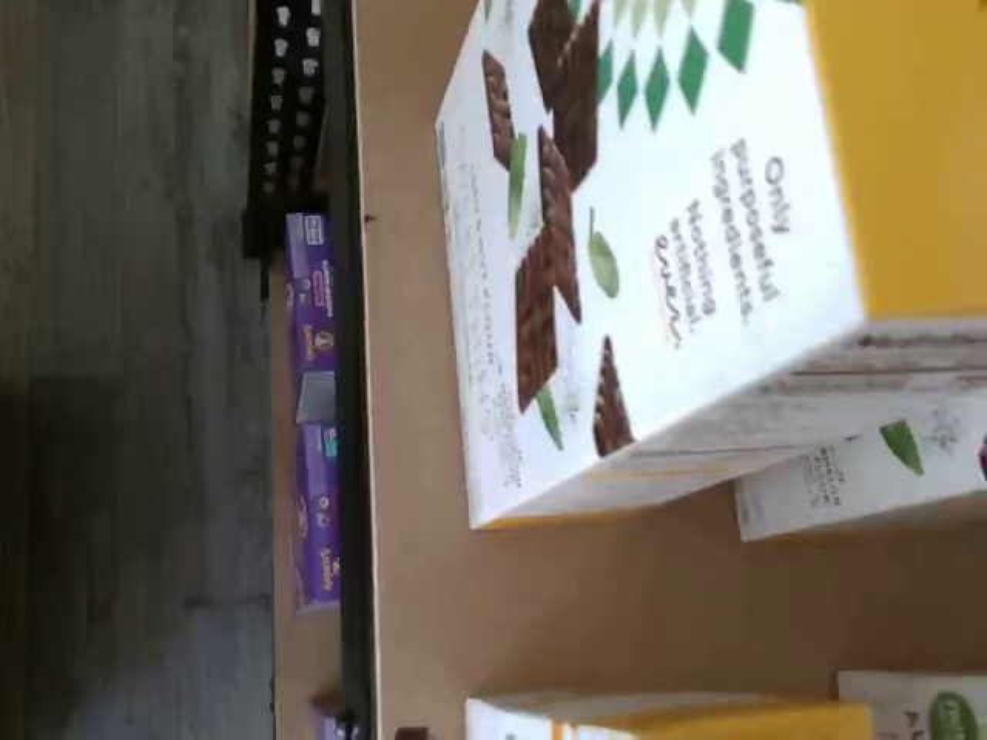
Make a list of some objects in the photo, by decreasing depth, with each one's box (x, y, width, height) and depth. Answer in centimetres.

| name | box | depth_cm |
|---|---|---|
| purple box | [287, 214, 51, 210] | 77.1 |
| purple box | [291, 424, 50, 188] | 71.2 |
| white and yellow box | [837, 672, 150, 68] | 27.6 |
| white and yellow box | [734, 392, 253, 149] | 22.7 |
| white and yellow box | [436, 0, 551, 527] | 14.3 |

